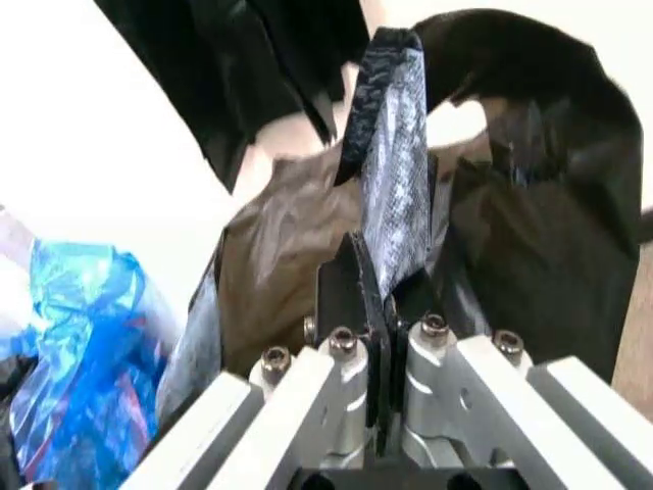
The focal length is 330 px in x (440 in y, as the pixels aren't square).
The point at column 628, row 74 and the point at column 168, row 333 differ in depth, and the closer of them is the point at column 628, row 74.
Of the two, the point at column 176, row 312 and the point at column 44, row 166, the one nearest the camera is the point at column 44, row 166.
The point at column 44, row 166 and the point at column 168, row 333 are 352 mm apart.
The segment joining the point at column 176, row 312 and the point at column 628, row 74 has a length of 877 mm.
